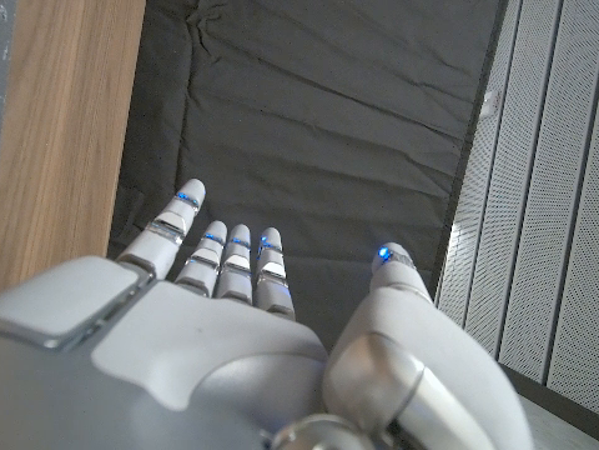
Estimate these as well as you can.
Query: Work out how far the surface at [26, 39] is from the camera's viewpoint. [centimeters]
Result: 20.5 cm
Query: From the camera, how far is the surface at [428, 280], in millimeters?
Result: 842 mm
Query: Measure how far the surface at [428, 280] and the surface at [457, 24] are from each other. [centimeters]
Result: 65.6 cm
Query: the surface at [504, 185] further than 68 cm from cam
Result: Yes
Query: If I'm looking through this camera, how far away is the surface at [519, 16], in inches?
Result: 60.3 in
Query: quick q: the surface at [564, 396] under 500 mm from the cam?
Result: No
